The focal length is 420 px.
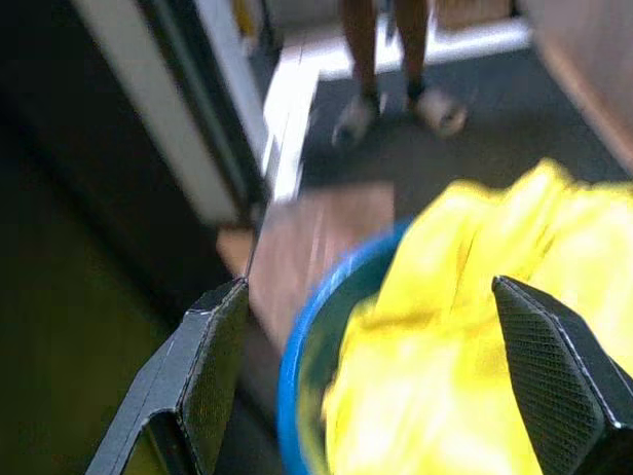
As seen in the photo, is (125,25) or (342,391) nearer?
(342,391)

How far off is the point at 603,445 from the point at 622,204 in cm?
29.3

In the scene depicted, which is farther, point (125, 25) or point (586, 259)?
point (125, 25)

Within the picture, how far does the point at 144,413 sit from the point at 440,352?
32.4cm

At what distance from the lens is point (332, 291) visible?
1.148ft

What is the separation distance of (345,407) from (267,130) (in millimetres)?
1083

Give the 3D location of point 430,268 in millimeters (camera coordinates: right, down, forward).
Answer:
(94, 27, 349)

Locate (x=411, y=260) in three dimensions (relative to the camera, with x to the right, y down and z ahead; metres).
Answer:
(0.081, 0.020, 0.357)

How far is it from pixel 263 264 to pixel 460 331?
0.78 metres

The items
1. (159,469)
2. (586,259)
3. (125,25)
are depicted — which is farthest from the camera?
(125,25)

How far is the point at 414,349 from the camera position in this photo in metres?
0.36

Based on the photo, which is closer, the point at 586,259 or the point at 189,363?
the point at 189,363

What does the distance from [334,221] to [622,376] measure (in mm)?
1063

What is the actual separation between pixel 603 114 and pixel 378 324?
116.0cm

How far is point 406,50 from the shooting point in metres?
1.29

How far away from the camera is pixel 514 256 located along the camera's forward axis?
31.8 cm

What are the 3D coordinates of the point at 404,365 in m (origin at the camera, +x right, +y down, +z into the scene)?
(0.075, 0.109, 0.356)

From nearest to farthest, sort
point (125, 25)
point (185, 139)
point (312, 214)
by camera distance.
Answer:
point (125, 25) < point (185, 139) < point (312, 214)

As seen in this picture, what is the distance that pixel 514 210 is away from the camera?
327mm

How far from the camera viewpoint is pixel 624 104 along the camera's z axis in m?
1.06

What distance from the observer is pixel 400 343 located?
1.205 feet

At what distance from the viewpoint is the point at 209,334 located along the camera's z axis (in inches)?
3.27

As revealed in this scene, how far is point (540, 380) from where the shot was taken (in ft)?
0.28
